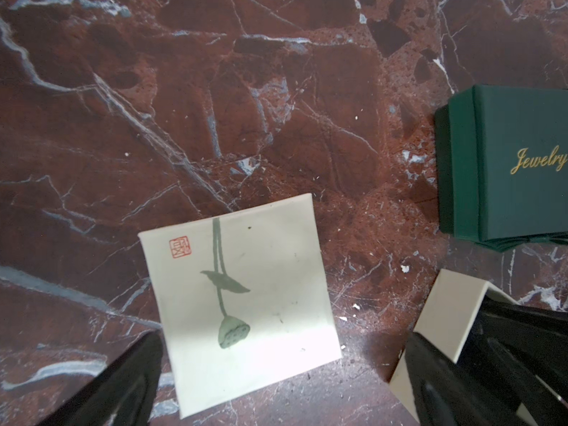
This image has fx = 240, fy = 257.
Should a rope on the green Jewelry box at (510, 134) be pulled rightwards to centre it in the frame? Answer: no
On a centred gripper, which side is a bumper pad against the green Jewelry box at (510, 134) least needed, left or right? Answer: left
